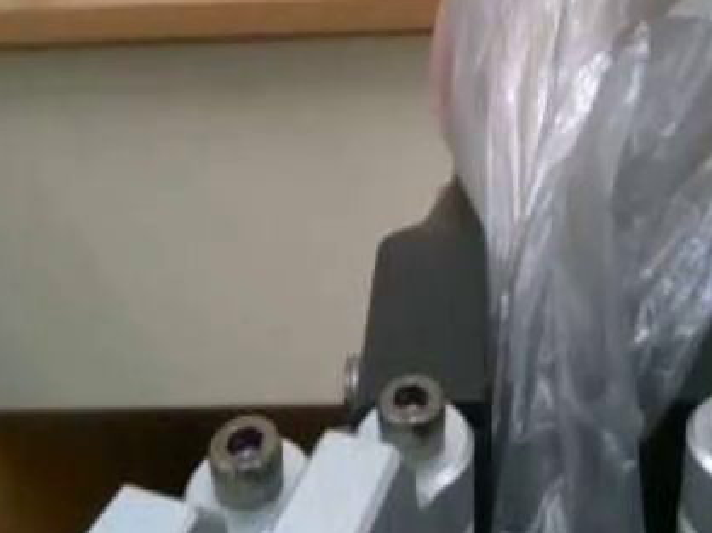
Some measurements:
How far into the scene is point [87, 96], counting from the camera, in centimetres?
I'd estimate 41.7cm.
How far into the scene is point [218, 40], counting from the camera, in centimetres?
I'd estimate 39.6cm.
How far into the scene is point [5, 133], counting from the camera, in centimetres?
I'd estimate 42.9cm.
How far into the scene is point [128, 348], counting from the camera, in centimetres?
I'd estimate 45.5cm.
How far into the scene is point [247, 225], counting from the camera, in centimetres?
I'd estimate 42.6cm.
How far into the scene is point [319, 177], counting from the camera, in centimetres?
I'd estimate 41.4cm.
